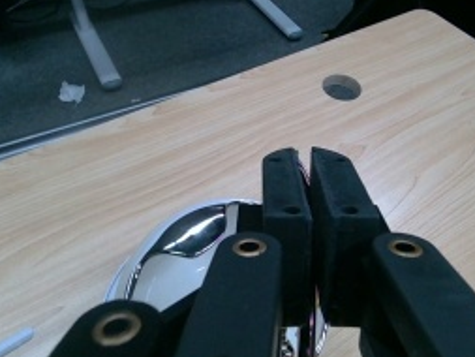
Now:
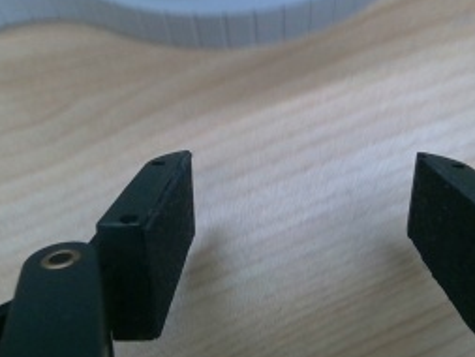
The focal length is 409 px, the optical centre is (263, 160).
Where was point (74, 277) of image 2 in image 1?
on the gripper
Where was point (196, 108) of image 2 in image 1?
out of view
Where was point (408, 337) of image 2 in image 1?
out of view
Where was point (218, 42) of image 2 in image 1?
out of view
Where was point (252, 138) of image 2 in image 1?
out of view
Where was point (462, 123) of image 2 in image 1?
out of view
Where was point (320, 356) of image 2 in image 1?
out of view
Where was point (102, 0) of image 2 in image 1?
out of view
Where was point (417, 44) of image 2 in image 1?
out of view
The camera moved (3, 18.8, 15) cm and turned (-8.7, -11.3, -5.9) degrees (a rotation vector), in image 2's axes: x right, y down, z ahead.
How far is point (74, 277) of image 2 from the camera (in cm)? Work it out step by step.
Match in image 1: it moves with the camera, so can't triangulate
Depth by eye ≈ 6.1 cm
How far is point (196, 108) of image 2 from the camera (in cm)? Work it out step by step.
Match in image 1: out of view, so can't triangulate
Depth by eye ≈ 13.6 cm
